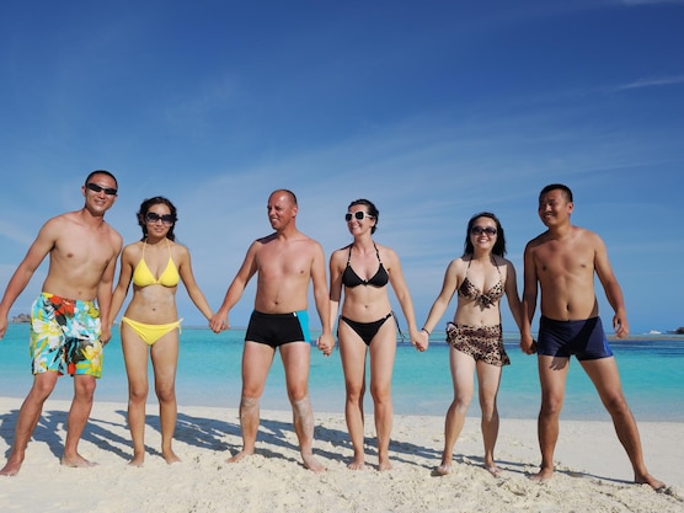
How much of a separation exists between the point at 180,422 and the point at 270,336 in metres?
3.45

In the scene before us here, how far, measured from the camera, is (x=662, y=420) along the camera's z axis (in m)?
10.9

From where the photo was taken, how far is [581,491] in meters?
4.69

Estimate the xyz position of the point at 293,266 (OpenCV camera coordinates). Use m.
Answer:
(-0.48, 0.10, 5.38)

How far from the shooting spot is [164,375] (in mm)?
5227

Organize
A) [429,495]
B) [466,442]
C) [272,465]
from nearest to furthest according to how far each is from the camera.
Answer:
[429,495], [272,465], [466,442]

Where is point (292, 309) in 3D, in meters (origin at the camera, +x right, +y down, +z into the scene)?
(-0.49, 0.52, 5.35)

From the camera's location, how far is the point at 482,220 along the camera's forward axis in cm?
534

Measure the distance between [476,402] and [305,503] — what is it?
861 centimetres

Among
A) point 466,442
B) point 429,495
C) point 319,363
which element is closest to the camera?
point 429,495

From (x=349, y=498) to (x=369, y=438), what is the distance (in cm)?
271

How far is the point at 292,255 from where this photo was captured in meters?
5.42

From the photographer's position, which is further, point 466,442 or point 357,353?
point 466,442

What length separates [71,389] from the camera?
44.2 feet

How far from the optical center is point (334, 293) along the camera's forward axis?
5492mm

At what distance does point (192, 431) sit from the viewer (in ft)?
23.9

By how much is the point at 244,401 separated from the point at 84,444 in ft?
7.58

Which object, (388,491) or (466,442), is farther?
(466,442)

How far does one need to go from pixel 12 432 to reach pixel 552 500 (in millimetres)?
6360

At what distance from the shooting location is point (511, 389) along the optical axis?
15.1m

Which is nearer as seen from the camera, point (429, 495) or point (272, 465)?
point (429, 495)

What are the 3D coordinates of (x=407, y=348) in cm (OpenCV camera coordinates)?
(452, 635, 3740)

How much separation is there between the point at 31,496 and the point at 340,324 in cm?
296
